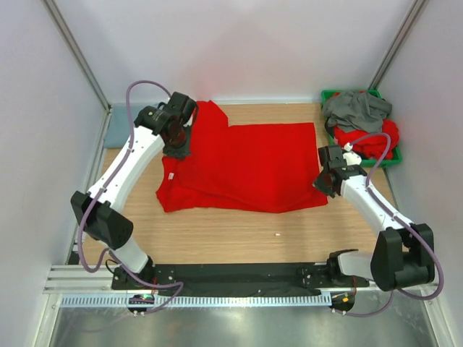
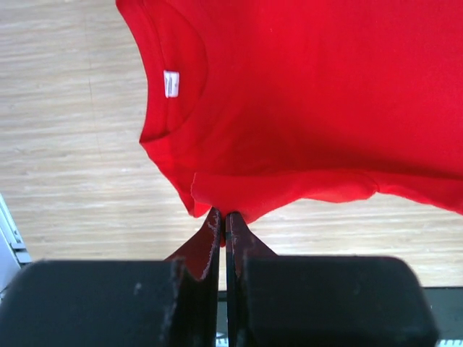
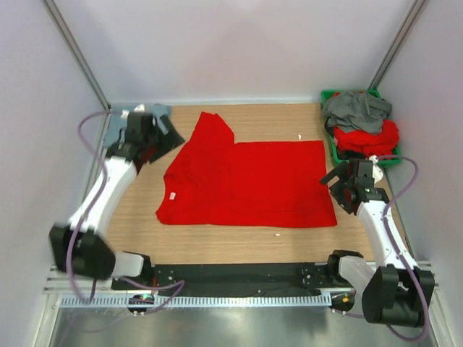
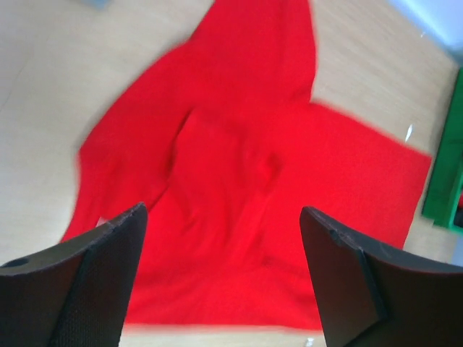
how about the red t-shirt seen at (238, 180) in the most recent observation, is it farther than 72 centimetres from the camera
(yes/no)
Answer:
No
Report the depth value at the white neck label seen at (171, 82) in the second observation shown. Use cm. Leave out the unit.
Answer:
31
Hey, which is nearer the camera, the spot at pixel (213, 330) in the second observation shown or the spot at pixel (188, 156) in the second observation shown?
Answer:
spot at pixel (213, 330) in the second observation shown
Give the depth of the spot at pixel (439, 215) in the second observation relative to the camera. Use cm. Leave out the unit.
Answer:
37
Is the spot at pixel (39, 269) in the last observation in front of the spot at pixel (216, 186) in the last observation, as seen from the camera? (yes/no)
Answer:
Yes
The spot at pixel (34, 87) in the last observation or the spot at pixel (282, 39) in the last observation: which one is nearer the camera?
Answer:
spot at pixel (34, 87) in the last observation
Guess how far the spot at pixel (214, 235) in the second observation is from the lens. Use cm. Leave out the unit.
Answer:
10
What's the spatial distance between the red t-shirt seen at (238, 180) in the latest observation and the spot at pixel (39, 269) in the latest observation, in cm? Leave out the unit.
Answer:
31
